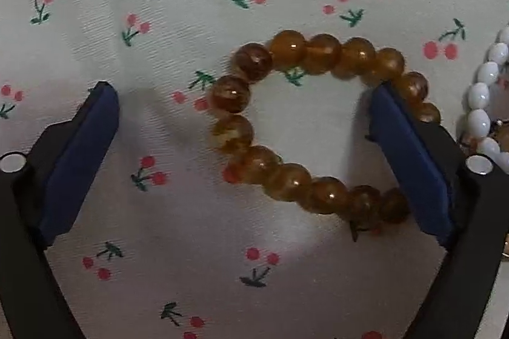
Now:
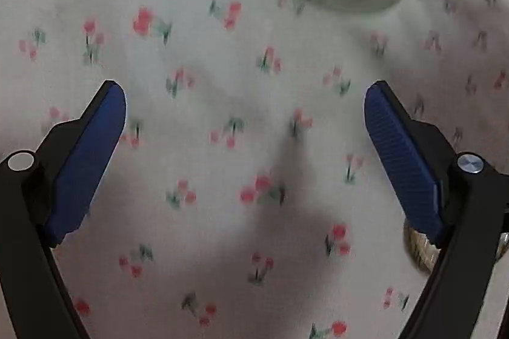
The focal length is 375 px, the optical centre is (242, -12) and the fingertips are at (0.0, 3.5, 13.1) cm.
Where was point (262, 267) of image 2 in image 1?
[262, 265]
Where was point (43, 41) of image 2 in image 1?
out of view
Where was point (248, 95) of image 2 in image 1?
[222, 38]
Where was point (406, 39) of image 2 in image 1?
out of view
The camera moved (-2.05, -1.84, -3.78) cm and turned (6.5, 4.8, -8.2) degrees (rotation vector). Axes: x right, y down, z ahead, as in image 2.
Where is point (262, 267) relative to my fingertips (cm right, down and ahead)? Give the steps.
Match in image 1: (262, 265)
Lens distortion: too large to triangulate
Estimated depth ≈ 11.4 cm
Right of the camera ≈ 0.8 cm
Down from the camera ≈ 10.6 cm
Offset = (right, down, depth) - fingertips = (0.8, 10.6, 11.4) - (0.0, 3.5, 13.1) = (0.8, 7.1, -1.7) cm
Is that point where the fingertips would close? no
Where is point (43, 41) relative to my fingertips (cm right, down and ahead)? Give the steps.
Match in image 1: out of view, so can't triangulate
Estimated depth ≈ 15.1 cm
Right of the camera ≈ -9.0 cm
Down from the camera ≈ 2.4 cm
Offset = (right, down, depth) - fingertips = (-9.0, 2.4, 15.1) - (0.0, 3.5, 13.1) = (-9.0, -1.1, 2.0) cm
Is that point where the fingertips would close? no
